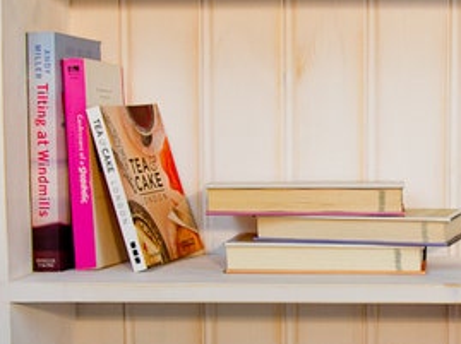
The point at (88, 207) to the paperback book at (50, 146), how far? [metres] 0.06 metres
Please report the distance between the lens and the paperback book at (50, 146). [metres] 1.17 metres
How far would I have to move to get from the point at (352, 12) to the point at (144, 120) in a straight line? [metres] 0.21 metres
depth of the point at (144, 120)
[metres] 1.24 metres
What's the z-distance of the point at (352, 12) from the camera? [metres] 1.28 metres
How much distance separates the camera from the point at (393, 5)? [metres] 1.28 metres
the camera and the point at (88, 207) more than 0.65 metres apart? Answer yes or no. Yes
